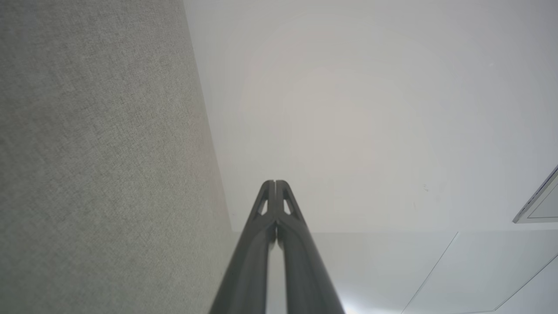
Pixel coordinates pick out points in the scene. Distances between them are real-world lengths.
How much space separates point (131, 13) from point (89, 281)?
0.221 m

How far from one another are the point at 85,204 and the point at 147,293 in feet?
0.397

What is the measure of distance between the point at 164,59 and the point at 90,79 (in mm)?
109

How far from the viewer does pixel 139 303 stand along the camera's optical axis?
0.191m

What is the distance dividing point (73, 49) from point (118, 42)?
0.150 ft

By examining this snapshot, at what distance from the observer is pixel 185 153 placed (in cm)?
28.4

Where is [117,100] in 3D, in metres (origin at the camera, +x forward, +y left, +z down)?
(0.170, 0.131, -0.040)

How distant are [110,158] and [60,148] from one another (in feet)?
0.122

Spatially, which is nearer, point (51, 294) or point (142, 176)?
point (51, 294)

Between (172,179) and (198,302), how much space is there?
212mm

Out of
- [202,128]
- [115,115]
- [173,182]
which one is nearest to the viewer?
[115,115]

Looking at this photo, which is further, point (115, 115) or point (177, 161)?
point (177, 161)

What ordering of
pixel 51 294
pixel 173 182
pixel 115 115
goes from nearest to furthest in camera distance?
pixel 51 294 < pixel 115 115 < pixel 173 182

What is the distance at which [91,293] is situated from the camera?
143mm

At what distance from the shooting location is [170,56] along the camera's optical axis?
10.04 inches

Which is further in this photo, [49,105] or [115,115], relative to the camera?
[115,115]

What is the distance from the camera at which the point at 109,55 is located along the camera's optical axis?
163mm

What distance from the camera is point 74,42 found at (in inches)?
5.25

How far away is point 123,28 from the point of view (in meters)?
0.177

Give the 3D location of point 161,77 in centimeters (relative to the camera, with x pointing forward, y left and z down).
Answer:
(23.3, 13.0, -7.9)

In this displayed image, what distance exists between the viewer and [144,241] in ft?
0.648

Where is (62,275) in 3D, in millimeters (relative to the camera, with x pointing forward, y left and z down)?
(123, 134, 79)

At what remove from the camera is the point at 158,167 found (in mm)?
223
